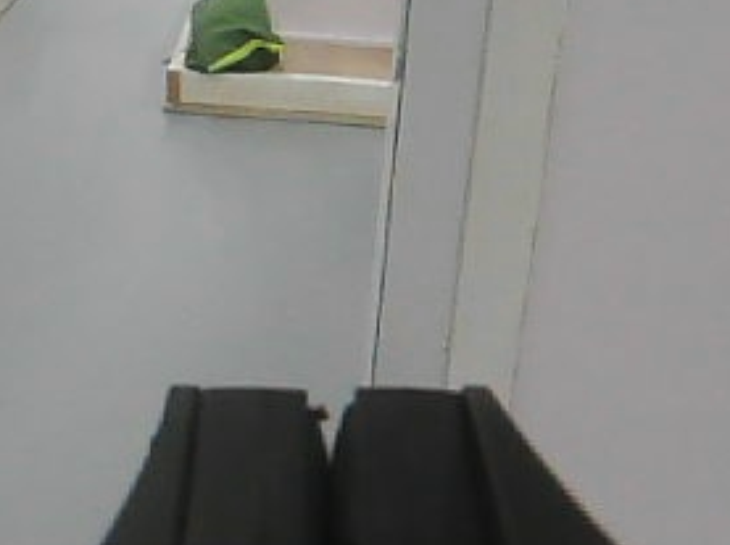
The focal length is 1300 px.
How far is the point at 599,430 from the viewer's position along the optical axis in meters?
0.570

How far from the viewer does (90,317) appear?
6.422ft

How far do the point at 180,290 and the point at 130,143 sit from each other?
600mm

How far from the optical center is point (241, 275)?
210.8 centimetres

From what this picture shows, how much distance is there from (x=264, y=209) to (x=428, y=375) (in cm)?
177.1

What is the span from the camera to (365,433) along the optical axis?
106 mm

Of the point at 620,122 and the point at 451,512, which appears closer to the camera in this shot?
the point at 451,512

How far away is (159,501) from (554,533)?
0.093 feet

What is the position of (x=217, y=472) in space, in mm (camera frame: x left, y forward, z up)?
(11, 101, -15)

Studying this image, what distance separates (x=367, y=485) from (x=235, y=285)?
1.983 m

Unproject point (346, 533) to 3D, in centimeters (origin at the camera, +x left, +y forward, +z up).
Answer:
(0.2, 9.5, -1.8)

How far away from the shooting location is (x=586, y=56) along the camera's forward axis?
1.716 ft

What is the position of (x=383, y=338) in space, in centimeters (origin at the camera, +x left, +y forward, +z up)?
(-0.7, 57.1, -2.8)

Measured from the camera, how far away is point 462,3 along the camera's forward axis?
516 mm

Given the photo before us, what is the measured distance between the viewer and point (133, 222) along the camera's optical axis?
2249 mm

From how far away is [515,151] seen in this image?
0.532 m

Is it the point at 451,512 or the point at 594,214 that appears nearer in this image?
the point at 451,512

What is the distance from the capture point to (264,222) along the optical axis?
7.463 ft

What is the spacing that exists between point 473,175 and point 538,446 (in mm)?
124

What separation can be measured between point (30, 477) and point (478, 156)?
3.957 feet

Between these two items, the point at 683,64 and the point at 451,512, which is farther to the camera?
the point at 683,64
